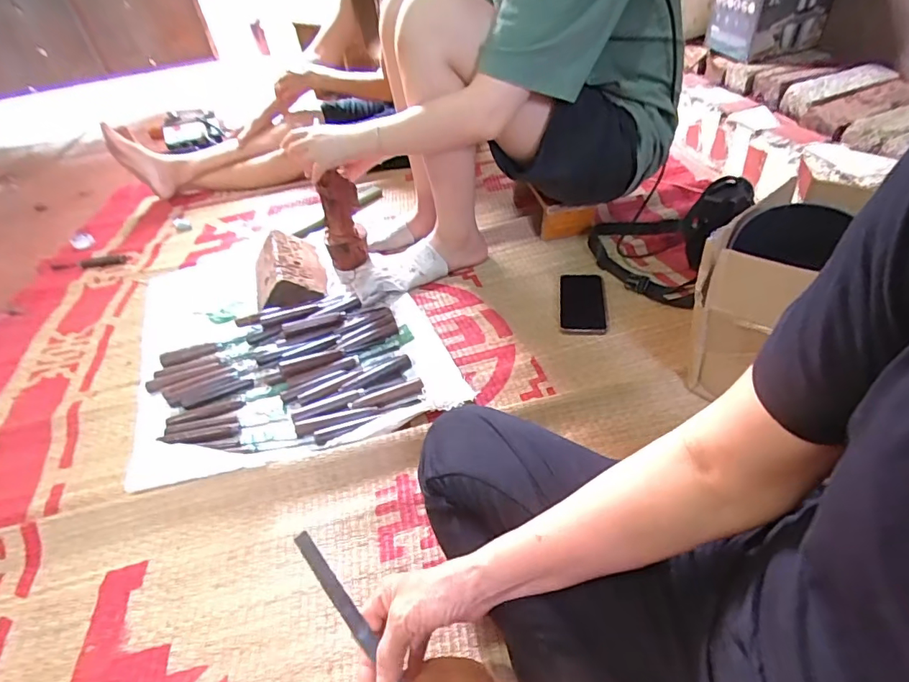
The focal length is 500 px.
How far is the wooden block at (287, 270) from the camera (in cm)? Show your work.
Opposite edges: (281, 231), (281, 308)
Actual size across the view ≈ 15.1 cm
Apparent size = 308 − 231 = 77 px
Depth = focal length × actual size ÷ apparent size = 500 × 15.1 ÷ 77 = 98.1 cm
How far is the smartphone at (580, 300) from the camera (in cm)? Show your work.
Opposite edges: (584, 274), (584, 334)
Actual size across the view ≈ 10.5 cm
Apparent size = 334 − 274 = 60 px
Depth = focal length × actual size ÷ apparent size = 500 × 10.5 ÷ 60 = 87.5 cm
